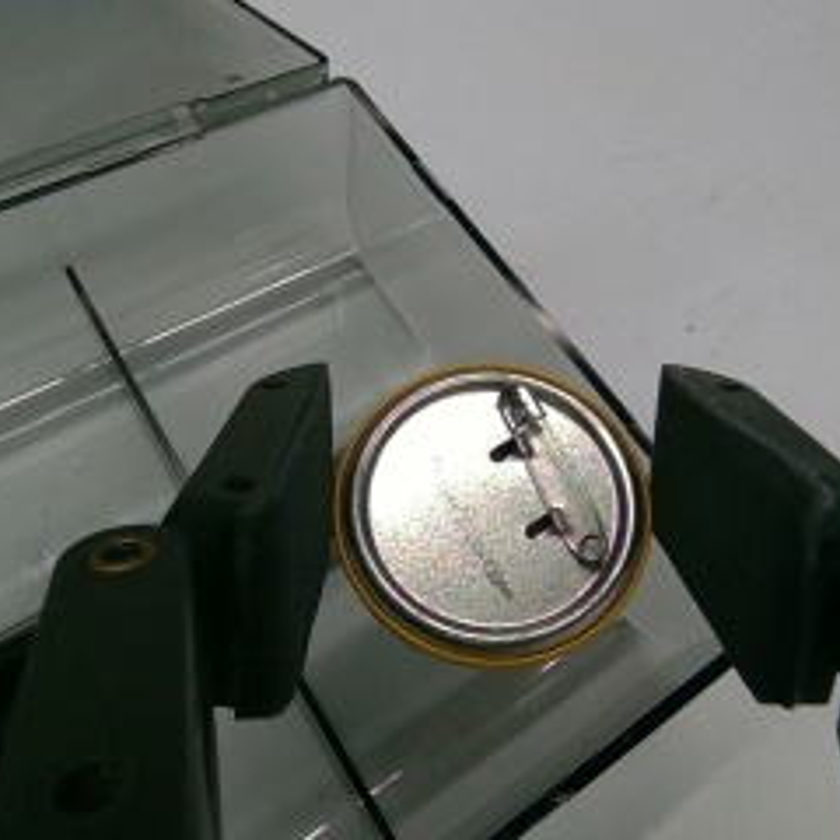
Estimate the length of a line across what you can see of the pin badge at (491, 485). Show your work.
Real size ~ 4.1 cm
Opposite edges: (491, 369), (491, 663)
Apparent size = 663 - 369 = 294 px
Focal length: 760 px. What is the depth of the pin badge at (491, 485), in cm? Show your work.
Depth = focal length * real size / apparent size = 760 * 4.1 / 294 = 10.6 cm
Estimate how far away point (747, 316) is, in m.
0.186
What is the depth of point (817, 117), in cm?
22.2
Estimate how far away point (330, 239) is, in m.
0.180
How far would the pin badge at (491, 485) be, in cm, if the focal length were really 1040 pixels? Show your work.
Depth = focal length * real size / apparent size = 1040 * 4.1 / 294 = 14.5 cm
